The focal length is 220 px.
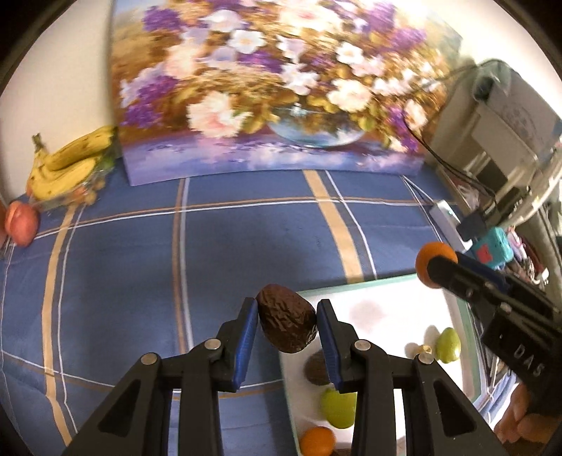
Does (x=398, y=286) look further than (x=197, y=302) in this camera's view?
Yes

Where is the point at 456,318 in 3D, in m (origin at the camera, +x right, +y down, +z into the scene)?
(0.279, 0.117, 0.254)

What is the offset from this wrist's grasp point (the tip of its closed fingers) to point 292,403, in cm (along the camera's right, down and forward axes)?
(0.9, 12.5, 4.7)

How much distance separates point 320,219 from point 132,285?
260mm

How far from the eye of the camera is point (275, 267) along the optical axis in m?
0.25

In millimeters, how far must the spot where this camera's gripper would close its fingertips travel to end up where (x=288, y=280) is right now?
115

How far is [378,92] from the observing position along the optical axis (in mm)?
262

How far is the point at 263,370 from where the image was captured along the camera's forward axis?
0.636 feet

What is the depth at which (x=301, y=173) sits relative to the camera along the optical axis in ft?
1.14

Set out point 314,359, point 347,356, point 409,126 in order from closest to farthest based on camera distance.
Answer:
point 347,356, point 314,359, point 409,126

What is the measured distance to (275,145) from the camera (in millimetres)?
307

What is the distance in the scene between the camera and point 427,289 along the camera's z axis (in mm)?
277

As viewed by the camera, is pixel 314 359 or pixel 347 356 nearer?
pixel 347 356

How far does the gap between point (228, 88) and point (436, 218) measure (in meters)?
0.44

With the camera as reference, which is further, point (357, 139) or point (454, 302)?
point (357, 139)

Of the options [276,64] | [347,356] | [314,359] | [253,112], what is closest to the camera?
[347,356]

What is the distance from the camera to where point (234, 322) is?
0.301 feet

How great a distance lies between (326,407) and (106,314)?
0.26m

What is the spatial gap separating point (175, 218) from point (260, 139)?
0.17 meters

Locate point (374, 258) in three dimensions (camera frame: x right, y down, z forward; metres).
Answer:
(0.125, 0.017, 0.280)

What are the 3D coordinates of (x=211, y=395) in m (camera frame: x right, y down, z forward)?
(-0.021, 0.044, 0.050)

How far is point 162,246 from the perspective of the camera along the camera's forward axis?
0.24 metres

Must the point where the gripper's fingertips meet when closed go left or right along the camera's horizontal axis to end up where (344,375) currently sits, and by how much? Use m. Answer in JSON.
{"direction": "right", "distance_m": 0.020}

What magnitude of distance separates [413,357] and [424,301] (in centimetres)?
8.8

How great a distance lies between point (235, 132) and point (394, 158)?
1.033 ft

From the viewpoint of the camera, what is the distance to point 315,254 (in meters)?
0.27

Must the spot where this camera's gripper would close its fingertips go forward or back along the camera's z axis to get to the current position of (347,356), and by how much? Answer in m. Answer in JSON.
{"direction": "back", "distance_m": 0.062}
